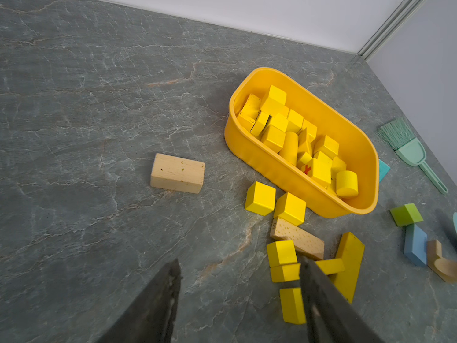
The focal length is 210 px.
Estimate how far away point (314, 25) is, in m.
0.593
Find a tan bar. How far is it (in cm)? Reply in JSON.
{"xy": [296, 238], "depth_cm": 27.4}
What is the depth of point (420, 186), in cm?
45.9
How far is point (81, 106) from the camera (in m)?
0.272
